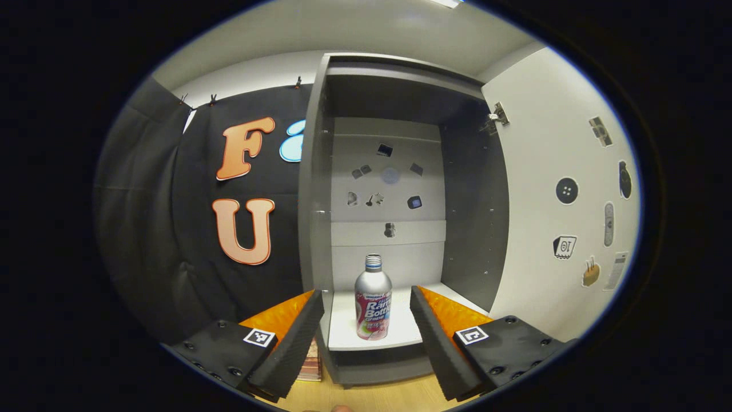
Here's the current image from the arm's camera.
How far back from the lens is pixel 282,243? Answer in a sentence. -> Relative to the camera, pixel 282,243 sits at a depth of 66.6 cm.
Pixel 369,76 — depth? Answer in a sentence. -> Pixel 369,76 is at a depth of 27.4 cm.
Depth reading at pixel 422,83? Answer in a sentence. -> The z-distance from the camera to pixel 422,83 is 29.2 cm.
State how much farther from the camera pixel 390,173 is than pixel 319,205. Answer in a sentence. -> Taking pixel 319,205 as the reference, pixel 390,173 is farther away by 25.8 cm.
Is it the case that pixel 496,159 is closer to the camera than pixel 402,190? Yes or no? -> yes
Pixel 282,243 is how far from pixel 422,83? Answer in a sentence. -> A straight line from pixel 422,83 to pixel 282,243 would be 74.9 cm long.
